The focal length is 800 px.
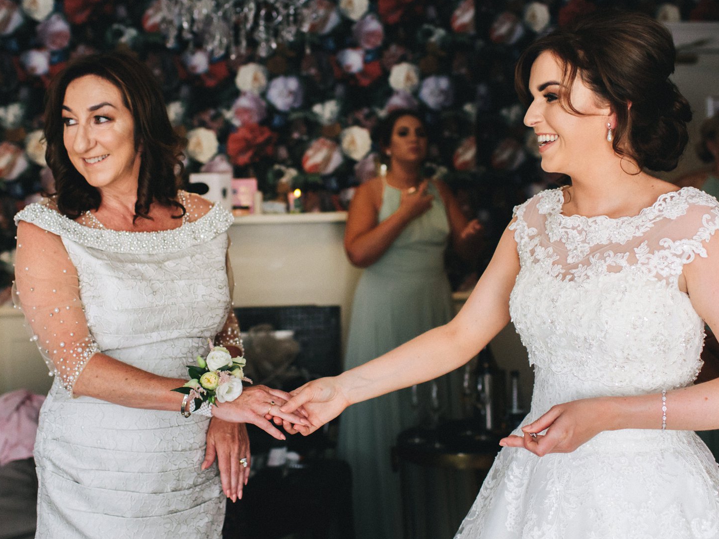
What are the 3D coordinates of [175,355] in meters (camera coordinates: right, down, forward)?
(-0.44, 0.20, 1.90)

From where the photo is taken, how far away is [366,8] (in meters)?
4.62

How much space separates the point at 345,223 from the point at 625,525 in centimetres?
319

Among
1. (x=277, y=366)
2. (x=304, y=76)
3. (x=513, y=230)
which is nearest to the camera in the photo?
(x=513, y=230)

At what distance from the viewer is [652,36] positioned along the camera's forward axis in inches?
62.3

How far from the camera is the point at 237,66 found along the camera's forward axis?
15.1ft

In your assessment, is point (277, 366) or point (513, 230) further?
point (277, 366)

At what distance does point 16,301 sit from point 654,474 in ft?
4.79

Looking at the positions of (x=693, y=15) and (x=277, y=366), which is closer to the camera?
(x=277, y=366)

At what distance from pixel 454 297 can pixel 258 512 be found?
2082mm

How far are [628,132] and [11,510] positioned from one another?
2254mm

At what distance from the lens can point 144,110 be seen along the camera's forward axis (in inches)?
76.3

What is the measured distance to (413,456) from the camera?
3.06 meters

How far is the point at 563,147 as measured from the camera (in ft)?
5.46

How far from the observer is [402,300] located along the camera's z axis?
12.8 ft

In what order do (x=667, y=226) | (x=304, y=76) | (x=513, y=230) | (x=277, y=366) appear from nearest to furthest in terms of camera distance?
(x=667, y=226)
(x=513, y=230)
(x=277, y=366)
(x=304, y=76)

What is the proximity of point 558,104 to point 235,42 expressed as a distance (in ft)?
10.7

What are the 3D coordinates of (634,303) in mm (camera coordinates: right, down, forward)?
(530, 66, 1537)

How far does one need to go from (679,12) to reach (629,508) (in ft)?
13.1

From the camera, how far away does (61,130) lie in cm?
191

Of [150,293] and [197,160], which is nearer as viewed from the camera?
[150,293]

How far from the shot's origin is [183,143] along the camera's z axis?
6.97 ft

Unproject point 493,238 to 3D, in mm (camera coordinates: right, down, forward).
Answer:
(794, -181, 4727)
